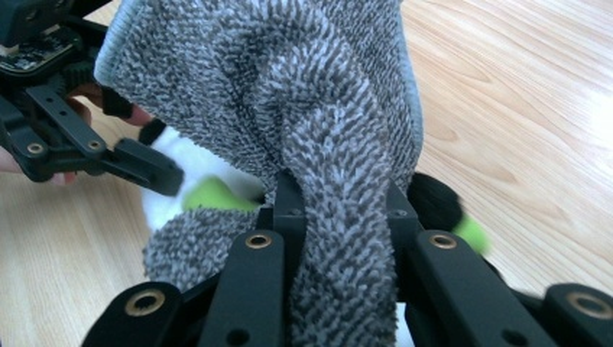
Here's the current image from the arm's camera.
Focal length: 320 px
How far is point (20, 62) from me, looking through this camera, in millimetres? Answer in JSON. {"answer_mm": 166}
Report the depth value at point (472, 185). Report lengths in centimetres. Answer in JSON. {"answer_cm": 22.1}
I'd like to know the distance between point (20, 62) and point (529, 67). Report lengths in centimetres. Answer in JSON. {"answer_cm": 35.1}
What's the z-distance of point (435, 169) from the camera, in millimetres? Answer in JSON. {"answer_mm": 230}
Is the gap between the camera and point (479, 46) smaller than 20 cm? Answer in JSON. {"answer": false}
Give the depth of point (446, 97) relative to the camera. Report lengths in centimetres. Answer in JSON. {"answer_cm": 25.7}
